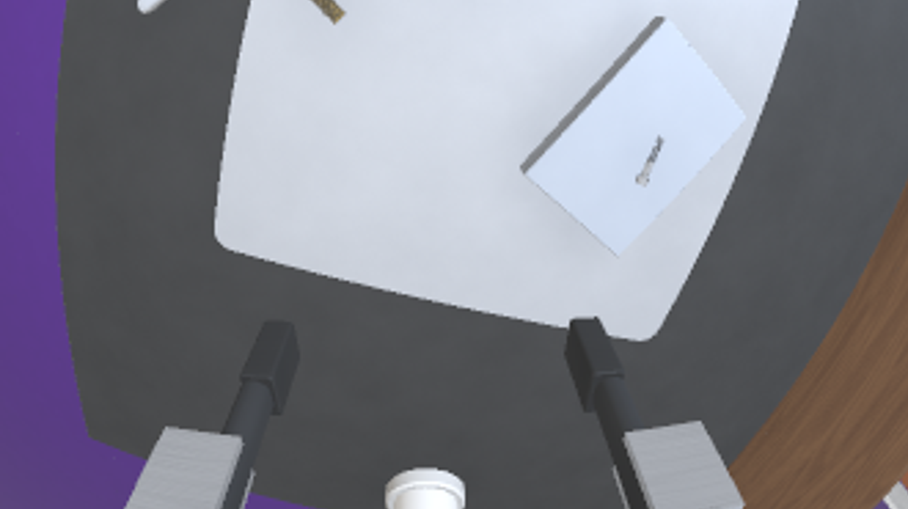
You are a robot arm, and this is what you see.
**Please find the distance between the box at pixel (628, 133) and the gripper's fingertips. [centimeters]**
26.7

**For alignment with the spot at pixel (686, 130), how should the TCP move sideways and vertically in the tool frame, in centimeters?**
right: 18.9, up: 0.2

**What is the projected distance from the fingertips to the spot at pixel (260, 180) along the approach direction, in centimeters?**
24.2

